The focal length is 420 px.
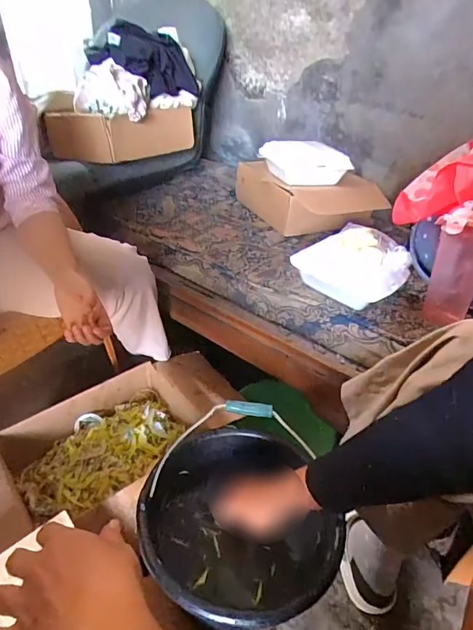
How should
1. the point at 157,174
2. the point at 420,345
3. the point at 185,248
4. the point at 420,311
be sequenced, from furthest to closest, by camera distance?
the point at 157,174 > the point at 185,248 > the point at 420,311 > the point at 420,345

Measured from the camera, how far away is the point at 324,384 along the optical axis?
72.6 cm

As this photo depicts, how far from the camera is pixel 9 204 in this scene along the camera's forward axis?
0.69 meters

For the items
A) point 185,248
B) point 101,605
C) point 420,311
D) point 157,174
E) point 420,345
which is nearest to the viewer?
point 101,605

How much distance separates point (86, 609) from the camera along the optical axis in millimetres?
230

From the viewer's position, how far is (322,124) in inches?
42.82

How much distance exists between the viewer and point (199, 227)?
94.6 cm

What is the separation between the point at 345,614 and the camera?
675 millimetres

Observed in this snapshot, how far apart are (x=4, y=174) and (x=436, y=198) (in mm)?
736

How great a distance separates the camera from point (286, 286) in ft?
2.58

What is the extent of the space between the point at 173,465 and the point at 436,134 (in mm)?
887

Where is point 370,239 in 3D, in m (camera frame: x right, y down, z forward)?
(0.232, -0.130, 0.718)

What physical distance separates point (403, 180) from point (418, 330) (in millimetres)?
535

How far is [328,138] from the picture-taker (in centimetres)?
111.6

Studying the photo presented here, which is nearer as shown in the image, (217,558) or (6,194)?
(217,558)

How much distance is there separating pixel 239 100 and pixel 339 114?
299mm

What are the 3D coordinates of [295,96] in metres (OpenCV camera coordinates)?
(0.152, -0.566, 1.078)

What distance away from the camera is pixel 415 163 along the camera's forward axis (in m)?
1.01

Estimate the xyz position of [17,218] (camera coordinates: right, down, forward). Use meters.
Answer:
(-0.371, -0.163, 0.705)

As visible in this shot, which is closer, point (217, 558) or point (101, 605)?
point (101, 605)

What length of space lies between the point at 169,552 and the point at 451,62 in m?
1.04

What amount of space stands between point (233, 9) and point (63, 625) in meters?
1.21
